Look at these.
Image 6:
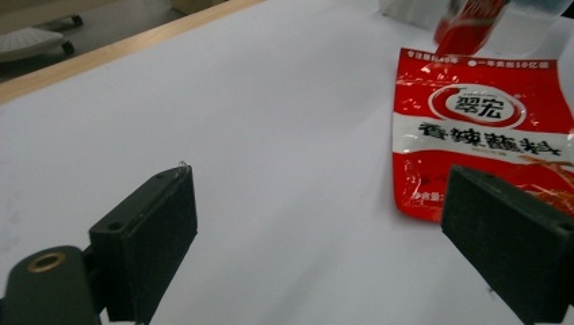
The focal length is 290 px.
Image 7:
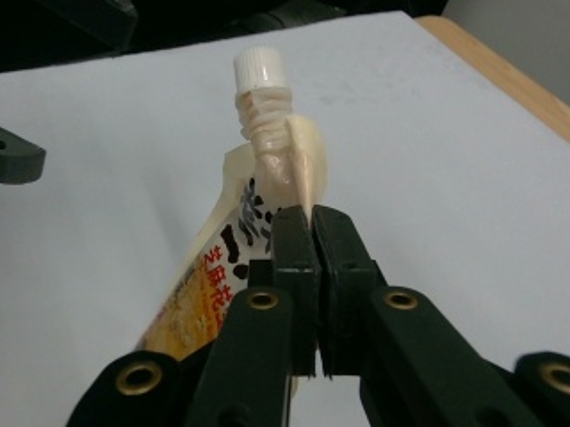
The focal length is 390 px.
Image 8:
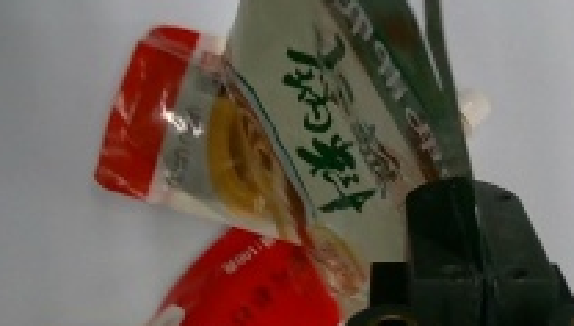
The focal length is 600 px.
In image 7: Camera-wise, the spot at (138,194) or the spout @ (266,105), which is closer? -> the spout @ (266,105)
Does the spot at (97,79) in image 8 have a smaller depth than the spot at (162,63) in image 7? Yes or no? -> yes
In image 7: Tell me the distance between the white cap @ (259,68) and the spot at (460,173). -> 24.2 cm
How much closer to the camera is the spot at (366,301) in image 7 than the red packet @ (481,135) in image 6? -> 18.8 cm
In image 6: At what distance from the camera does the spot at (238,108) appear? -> 29.8 cm
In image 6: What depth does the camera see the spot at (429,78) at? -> 31.8 cm
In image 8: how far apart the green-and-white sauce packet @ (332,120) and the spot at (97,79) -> 18.8 cm
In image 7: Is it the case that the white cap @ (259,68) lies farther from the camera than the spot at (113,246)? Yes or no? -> no
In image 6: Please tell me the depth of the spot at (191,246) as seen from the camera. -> 20.1 cm
